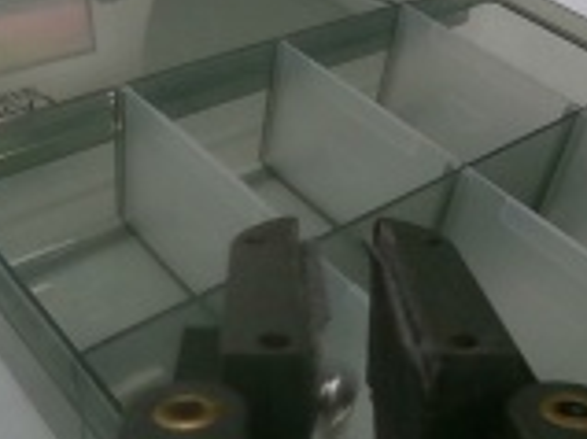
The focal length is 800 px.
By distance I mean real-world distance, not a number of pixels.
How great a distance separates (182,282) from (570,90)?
0.464 feet

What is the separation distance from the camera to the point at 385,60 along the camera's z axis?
0.822 feet

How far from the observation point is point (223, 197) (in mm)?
168

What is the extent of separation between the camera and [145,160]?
188mm

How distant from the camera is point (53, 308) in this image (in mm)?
184

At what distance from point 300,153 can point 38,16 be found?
0.410 feet

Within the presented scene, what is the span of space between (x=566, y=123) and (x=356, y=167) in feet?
0.177

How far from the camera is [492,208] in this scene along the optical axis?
17.7cm

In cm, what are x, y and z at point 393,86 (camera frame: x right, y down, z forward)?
(3.1, -4.1, 25.3)

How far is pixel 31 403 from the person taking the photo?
0.164 m

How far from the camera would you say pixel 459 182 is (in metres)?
0.180

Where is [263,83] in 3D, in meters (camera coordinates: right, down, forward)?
(-0.008, -0.037, 0.219)

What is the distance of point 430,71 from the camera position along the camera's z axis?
0.241m

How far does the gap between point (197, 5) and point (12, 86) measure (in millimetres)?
87

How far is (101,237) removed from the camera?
20.2 centimetres

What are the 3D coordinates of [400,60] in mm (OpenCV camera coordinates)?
(32, -48, 247)

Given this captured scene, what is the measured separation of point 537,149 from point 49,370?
131 millimetres

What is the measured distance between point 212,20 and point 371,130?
0.123 meters
